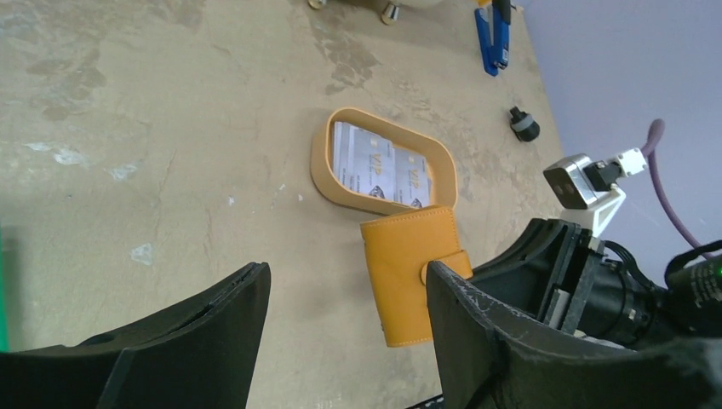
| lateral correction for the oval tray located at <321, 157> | Left |
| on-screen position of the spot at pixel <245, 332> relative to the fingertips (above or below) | Below |
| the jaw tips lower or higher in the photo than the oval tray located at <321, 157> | Lower |
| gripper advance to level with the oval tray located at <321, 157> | 0.208m |
